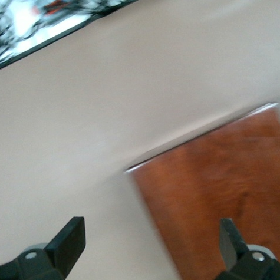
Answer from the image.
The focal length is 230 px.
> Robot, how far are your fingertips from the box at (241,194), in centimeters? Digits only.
24.3
